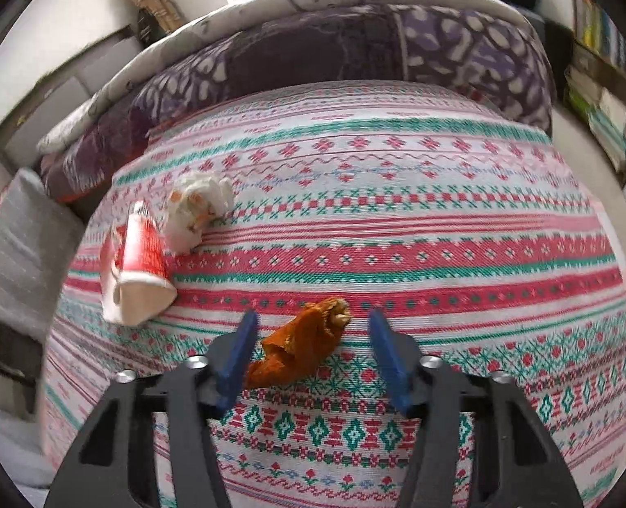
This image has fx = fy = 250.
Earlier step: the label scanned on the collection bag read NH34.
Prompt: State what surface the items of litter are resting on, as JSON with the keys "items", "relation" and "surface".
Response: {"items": "litter", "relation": "on", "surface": "patterned striped bedding"}

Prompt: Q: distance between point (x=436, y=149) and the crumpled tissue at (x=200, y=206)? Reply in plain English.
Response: 18.0 centimetres

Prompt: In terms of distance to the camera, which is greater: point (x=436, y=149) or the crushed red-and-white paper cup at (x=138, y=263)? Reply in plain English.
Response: Point (x=436, y=149) sits farther back.

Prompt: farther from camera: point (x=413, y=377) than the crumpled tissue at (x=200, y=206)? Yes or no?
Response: No

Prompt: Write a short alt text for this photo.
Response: A gripper reaches for a crumpled orange-brown item among litter on a patterned bed.

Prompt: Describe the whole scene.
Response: A gripper with two dark jaws and blue tips reaches over a bed covered in a red, green and white patterned fabric. A crumpled orange-brown item lies between the jaws, with a crushed red-and-white cup and a crumpled whitish item off to the left. Purple patterned bedding is bunched up at the far end, and shelves with books are partly visible at the upper right.

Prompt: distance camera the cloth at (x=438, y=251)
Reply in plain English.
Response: Maybe 13.0 centimetres.

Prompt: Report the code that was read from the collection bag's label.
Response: The collection bag's label read NH34.

